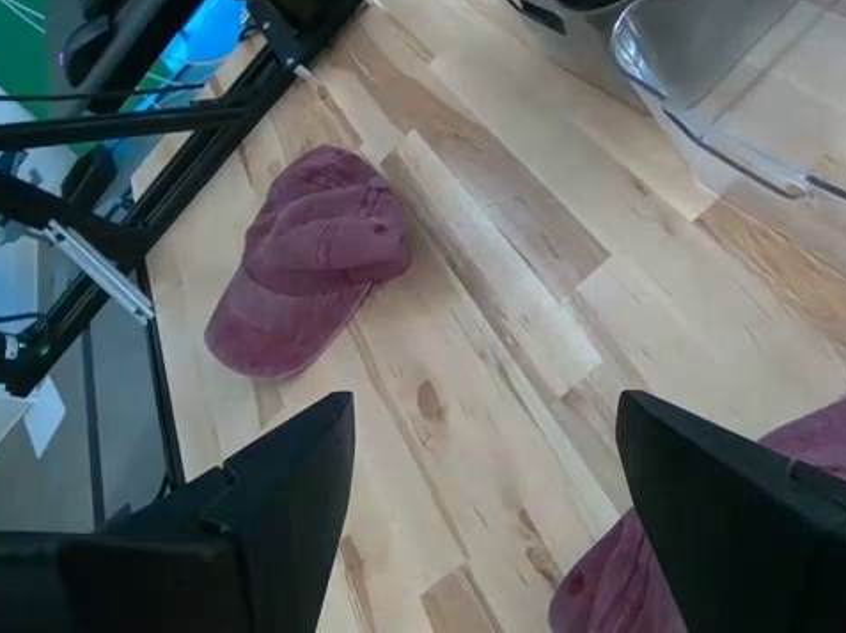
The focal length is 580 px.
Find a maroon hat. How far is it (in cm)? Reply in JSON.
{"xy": [327, 249], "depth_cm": 41.6}
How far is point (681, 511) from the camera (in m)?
0.083
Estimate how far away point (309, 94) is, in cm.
62.4
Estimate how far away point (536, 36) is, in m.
0.453
